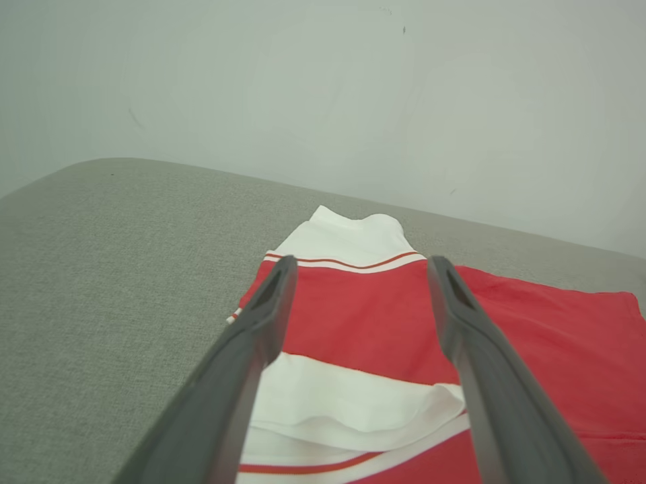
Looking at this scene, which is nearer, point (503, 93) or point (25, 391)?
point (25, 391)

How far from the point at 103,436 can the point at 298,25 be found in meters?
0.527

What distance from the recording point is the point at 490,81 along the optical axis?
0.518m

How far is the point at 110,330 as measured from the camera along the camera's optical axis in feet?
0.736

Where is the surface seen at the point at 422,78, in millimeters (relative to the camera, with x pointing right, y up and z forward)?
(161, 268, 516)

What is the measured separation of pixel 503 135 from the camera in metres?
0.565

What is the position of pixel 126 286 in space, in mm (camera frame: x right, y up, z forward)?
(-145, -33, 256)

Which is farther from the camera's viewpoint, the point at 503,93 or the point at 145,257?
the point at 503,93

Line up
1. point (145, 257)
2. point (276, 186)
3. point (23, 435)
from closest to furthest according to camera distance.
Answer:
point (23, 435) < point (145, 257) < point (276, 186)

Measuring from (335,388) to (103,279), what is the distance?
192mm

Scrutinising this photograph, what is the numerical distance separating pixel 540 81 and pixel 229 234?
1.866 feet

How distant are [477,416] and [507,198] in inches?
26.50

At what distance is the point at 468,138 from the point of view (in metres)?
0.568

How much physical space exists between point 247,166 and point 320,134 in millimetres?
141

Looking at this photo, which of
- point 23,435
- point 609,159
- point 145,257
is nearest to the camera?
point 23,435

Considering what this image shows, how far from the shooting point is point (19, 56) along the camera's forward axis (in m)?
0.501

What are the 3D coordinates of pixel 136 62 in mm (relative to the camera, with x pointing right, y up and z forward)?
(-284, 273, 508)

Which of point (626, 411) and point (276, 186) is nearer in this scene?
point (626, 411)

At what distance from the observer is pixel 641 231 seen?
2.224 feet

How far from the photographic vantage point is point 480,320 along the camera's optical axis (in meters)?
0.076

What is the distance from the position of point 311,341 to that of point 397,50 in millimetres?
471

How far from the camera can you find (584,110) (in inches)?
21.31

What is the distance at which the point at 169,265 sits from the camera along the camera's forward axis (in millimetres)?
280
